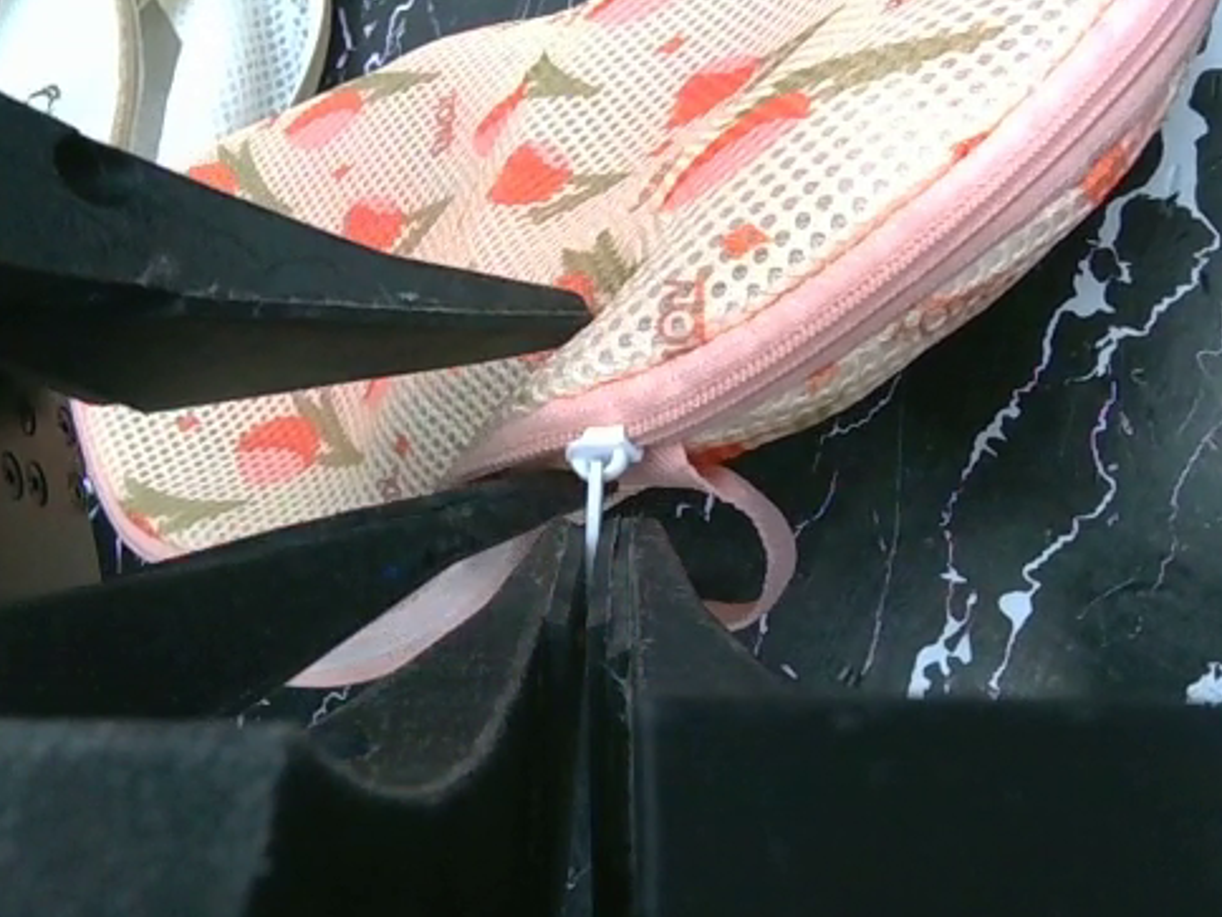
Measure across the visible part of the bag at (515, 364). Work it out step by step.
Actual span ~ 18.0 cm
Endpoints: (121, 536), (1180, 77)
Apparent span = sqrt((1180 - 121)**2 + (536 - 77)**2) = 1154 px
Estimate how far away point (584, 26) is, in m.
0.249
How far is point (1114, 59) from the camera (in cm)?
13.6
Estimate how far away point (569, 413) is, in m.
0.147
